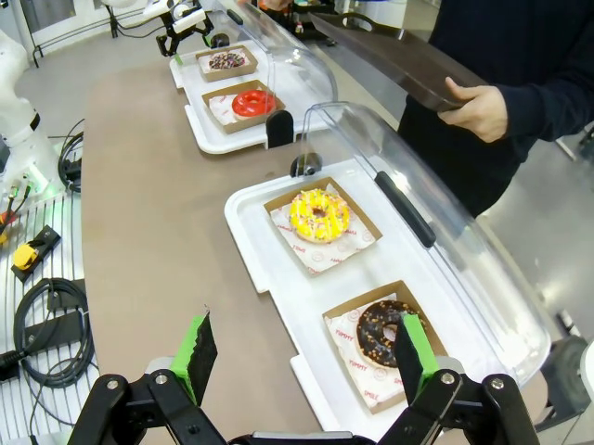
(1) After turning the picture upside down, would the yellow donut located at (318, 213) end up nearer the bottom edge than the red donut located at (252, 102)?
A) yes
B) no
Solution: B
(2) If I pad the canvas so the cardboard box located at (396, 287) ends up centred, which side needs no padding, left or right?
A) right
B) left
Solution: B
